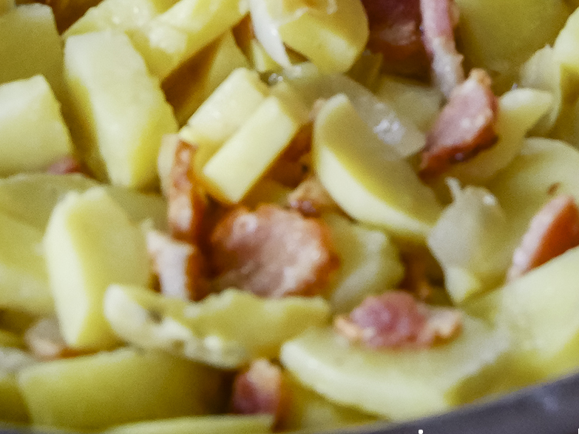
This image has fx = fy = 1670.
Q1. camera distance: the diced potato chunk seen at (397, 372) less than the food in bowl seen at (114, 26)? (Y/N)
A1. Y.

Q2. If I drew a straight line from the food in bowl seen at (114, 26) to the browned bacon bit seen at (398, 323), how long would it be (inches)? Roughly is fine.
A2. 3 inches.

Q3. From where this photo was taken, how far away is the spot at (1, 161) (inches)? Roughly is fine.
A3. 11 inches.

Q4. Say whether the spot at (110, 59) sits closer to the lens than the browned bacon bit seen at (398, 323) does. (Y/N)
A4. N.

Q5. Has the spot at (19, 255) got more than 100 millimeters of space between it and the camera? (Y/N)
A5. Y.

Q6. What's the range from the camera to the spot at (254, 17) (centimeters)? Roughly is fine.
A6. 30 centimeters.

